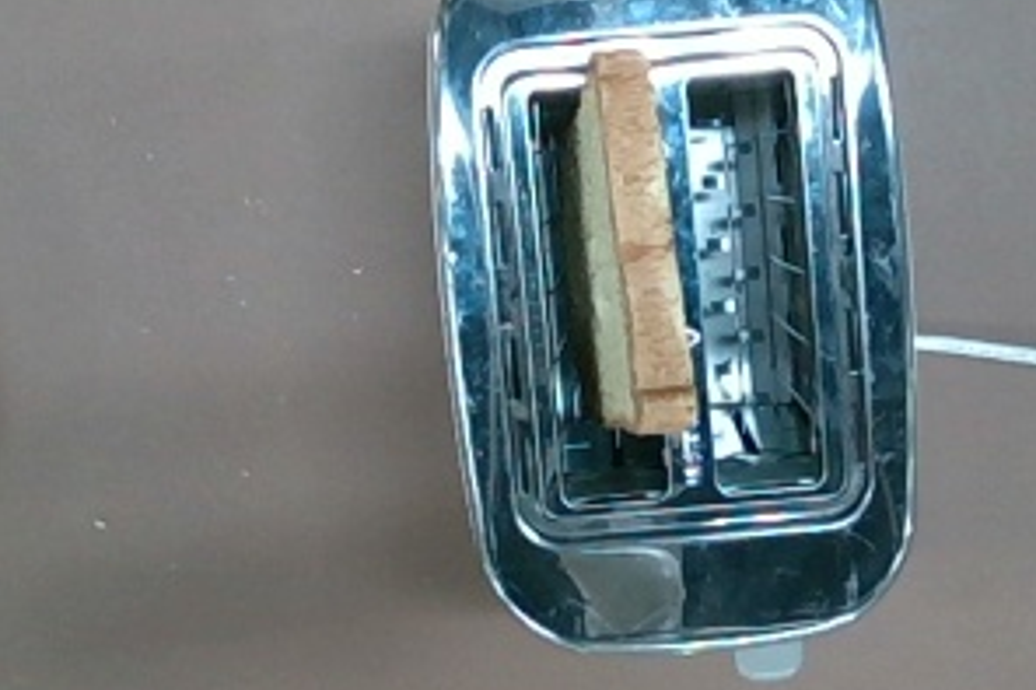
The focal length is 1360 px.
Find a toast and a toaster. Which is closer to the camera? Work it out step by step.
Toast: pixel (638, 239), depth ~ 36.2 cm
Toaster: pixel (680, 579), depth ~ 45.8 cm
Compare the depths: 36.2 < 45.8
Answer: toast
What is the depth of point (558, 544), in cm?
45.7
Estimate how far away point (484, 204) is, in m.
0.444
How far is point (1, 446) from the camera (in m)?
0.638
